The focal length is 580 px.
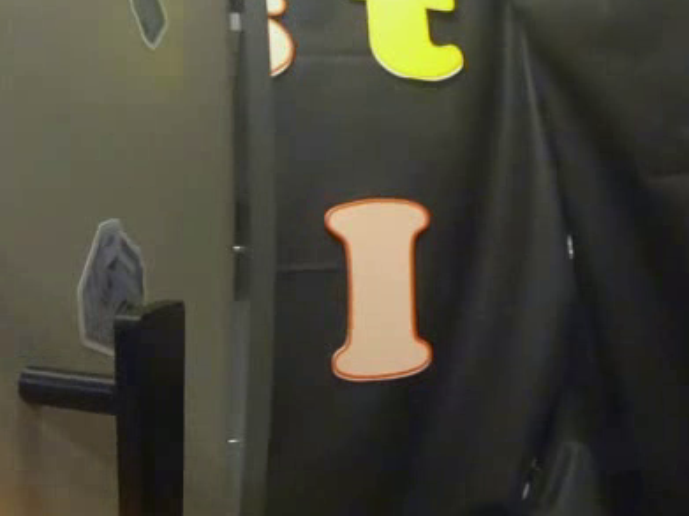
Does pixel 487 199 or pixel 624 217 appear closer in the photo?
pixel 624 217

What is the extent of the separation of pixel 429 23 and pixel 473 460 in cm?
84.3

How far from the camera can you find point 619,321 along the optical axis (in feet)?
2.489

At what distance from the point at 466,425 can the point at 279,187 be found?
544mm

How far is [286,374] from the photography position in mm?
878

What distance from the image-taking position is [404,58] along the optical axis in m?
0.904

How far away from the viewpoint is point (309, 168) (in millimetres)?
881

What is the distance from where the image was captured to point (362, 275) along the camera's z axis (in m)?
0.898

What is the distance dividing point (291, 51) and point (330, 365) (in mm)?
578

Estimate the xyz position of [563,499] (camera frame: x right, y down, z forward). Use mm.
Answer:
(410, 439, 844)

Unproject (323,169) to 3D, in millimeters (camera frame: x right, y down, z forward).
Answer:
(-29, -156, 885)

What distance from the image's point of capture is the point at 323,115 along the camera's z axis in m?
0.884

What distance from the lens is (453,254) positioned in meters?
0.917

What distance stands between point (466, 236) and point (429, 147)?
0.172 meters

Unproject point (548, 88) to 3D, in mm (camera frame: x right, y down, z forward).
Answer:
(360, -312, 866)

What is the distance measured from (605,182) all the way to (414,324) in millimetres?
399

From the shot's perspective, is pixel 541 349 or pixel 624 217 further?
pixel 541 349

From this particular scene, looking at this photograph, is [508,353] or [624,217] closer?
[624,217]

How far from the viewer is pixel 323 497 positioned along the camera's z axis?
88.9cm

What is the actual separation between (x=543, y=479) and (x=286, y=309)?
578 millimetres

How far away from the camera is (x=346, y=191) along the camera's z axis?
892mm
